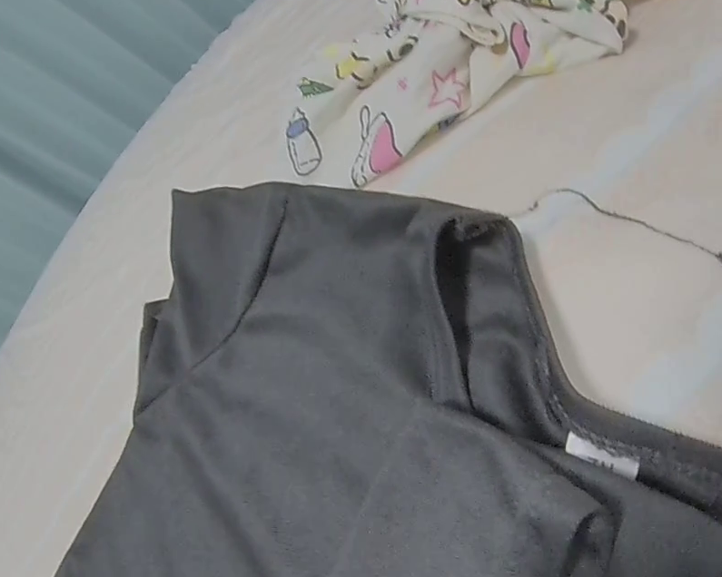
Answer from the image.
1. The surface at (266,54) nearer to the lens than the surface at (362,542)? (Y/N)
N
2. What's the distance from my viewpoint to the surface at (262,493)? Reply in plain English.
Around 184 millimeters.
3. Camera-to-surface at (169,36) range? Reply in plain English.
Close to 1296 millimeters.
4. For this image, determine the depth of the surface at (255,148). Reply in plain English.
Its depth is about 416 millimeters.
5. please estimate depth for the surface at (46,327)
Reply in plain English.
744 millimeters or so.
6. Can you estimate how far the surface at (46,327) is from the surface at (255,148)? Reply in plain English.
Close to 581 millimeters.
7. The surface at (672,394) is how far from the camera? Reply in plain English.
That's 111 millimeters.
